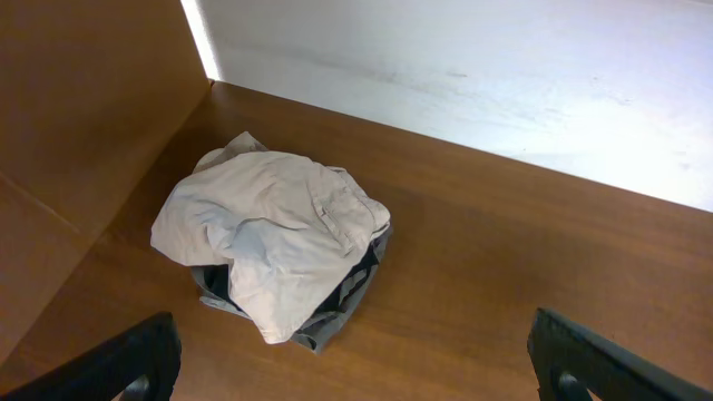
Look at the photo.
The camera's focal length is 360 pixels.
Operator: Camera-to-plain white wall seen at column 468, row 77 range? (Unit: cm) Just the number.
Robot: 64.2
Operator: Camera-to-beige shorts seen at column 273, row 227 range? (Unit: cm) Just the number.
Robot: 44.1
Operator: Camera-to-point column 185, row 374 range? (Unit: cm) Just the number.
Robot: 52.8
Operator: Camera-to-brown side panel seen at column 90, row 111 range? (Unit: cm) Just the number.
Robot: 54.7
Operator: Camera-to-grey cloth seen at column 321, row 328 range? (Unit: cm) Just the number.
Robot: 52.5
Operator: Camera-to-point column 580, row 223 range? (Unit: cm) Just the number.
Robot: 69.8
